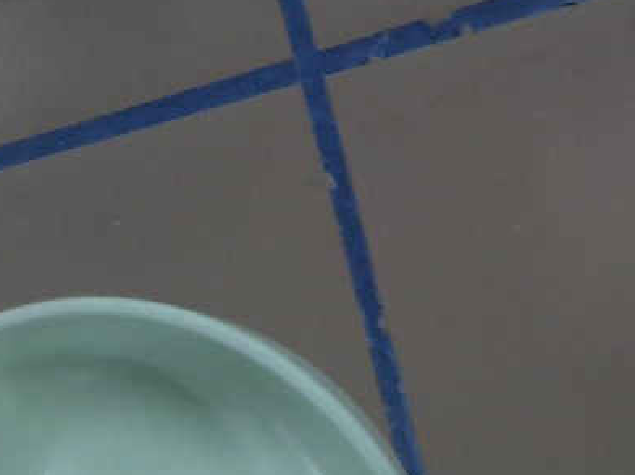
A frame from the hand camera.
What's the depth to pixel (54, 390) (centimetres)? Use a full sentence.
In this image, the depth of pixel (54, 390) is roughly 18.9 centimetres.
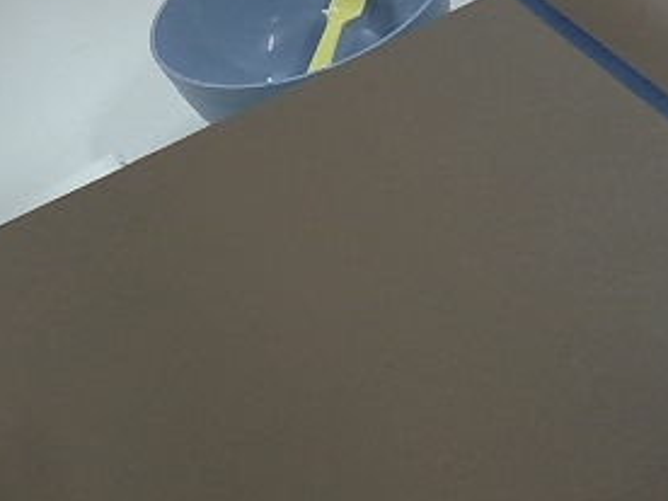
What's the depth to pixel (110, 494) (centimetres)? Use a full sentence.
In this image, the depth of pixel (110, 494) is roughly 44.9 centimetres.
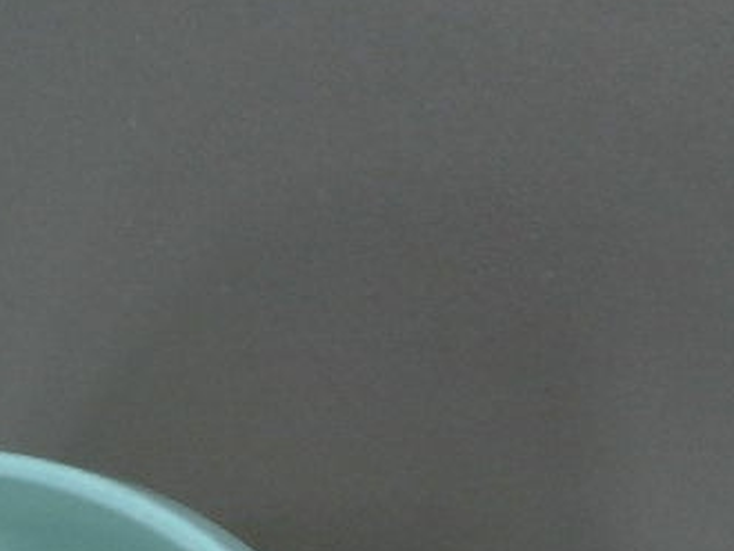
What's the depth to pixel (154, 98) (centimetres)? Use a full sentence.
In this image, the depth of pixel (154, 98) is roughly 19.7 centimetres.
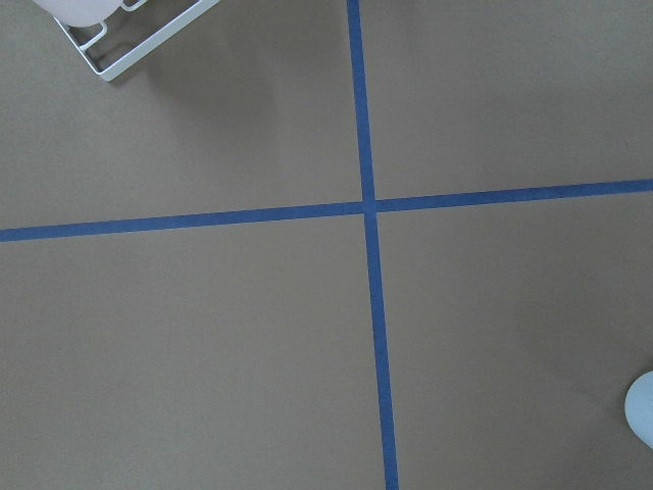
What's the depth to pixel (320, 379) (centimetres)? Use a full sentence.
In this image, the depth of pixel (320, 379) is roughly 37.1 centimetres.
